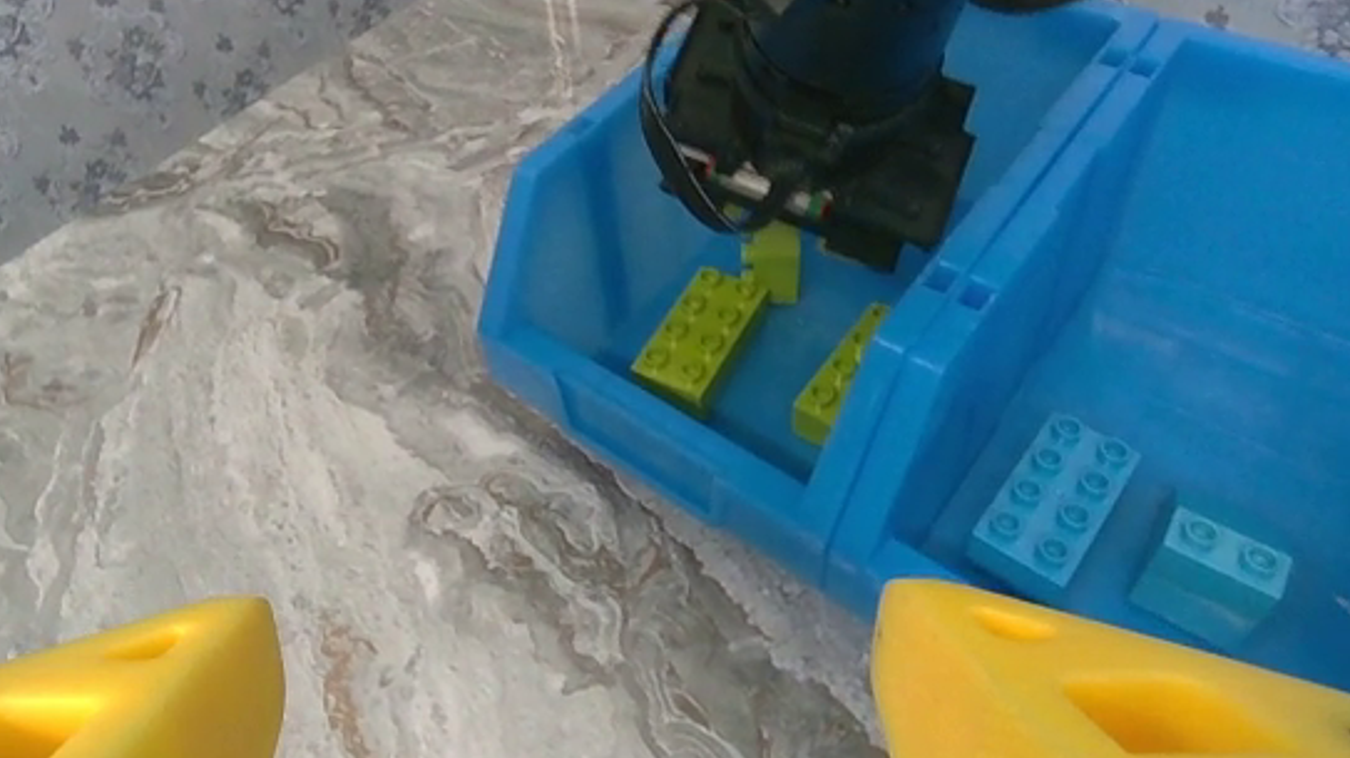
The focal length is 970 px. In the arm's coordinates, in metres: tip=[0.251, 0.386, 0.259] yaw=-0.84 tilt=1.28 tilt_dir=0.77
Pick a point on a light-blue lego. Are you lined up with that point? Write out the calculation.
Light-blue lego: pixel (1035, 538)
Going straight down, the gripper lands: below the picture
Offset right in the picture ≈ 0.127 m
Offset up in the picture ≈ 0.131 m
Picture right, in the arm's axes = (cos(yaw), sin(yaw)) = (cos(-0.84), sin(-0.84)) = (0.667, -0.745)
Picture up, in the arm's axes = (-sin(yaw), cos(yaw)) = (0.745, 0.667)
Move = offset right × picture right + offset up × picture up = 0.127 × (0.667, -0.745) + 0.131 × (0.745, 0.667) = (0.182, -0.007) m
Target = tip + move = (0.251, 0.386) + (0.182, -0.007) = (0.433, 0.379) m
Distance to move = √(0.182² + (-0.007)²) = 0.182 m
Lined up (within 0.02 m)? 0.182 ≥ 0.02, so no
